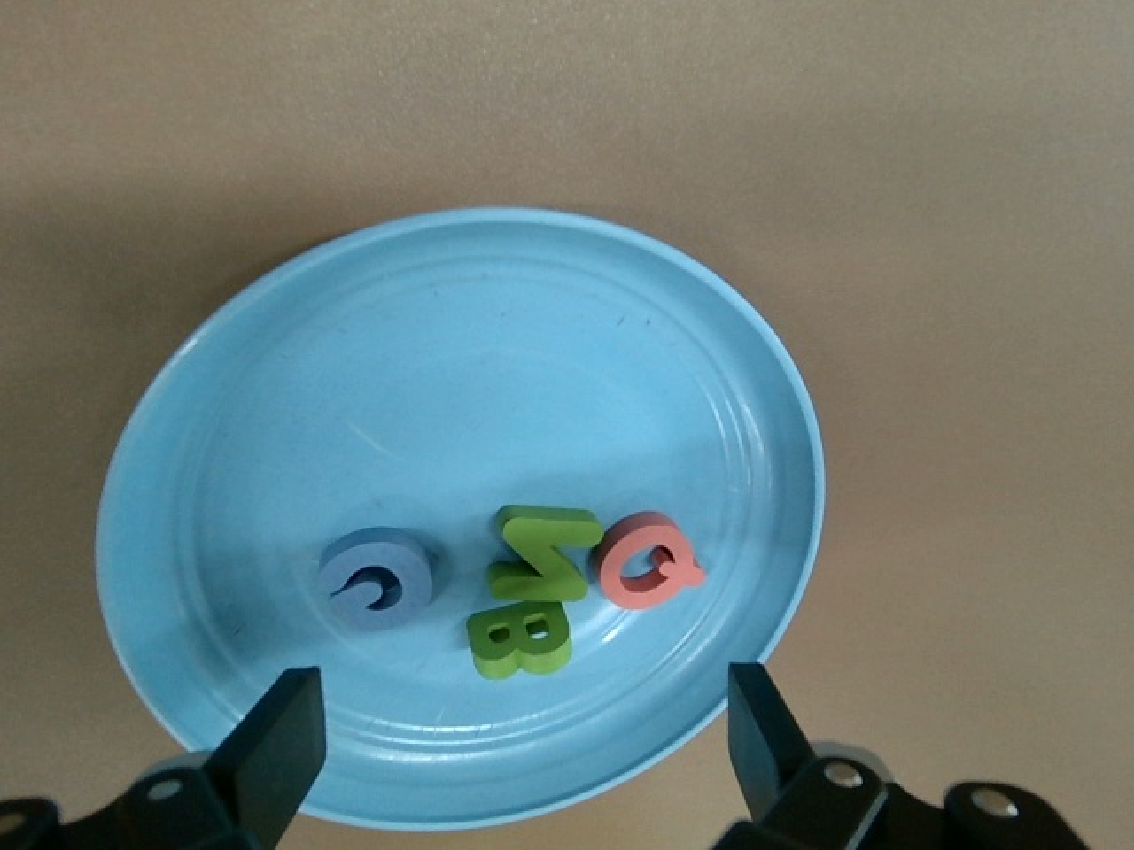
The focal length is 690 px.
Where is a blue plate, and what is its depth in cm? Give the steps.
Position in the image: (427, 353)
Edge pixels: (98, 519), (823, 519)
Apparent size = 823 - 98 = 725 px
Physical size ~ 19.3 cm
Depth = focal length * physical size / apparent size = 690 * 19.3 / 725 = 18.4 cm
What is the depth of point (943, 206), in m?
0.207
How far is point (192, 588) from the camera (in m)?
0.185
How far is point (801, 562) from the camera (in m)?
0.216
